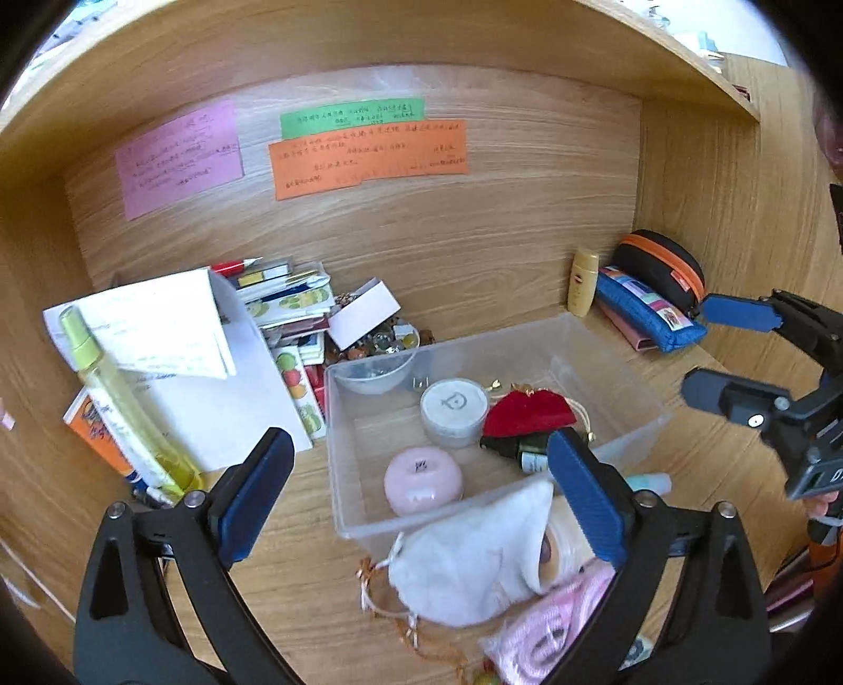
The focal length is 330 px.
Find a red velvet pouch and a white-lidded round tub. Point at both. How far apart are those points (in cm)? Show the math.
Red velvet pouch: at (527, 414), depth ≈ 26.3 cm
White-lidded round tub: at (453, 409), depth ≈ 28.7 cm
Difference across the image ≈ 6.2 cm
Depth difference = 28.7 − 26.3 = 2.4 cm
Total distance = √(difference across the image² + depth difference²) = √(6.2² + 2.4²) = 6.6 cm
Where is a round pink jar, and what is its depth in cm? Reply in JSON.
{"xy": [422, 480], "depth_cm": 21.6}
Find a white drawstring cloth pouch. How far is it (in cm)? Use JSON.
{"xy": [474, 559], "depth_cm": 14.0}
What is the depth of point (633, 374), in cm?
23.7
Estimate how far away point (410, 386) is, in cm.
32.0
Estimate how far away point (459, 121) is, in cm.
28.7
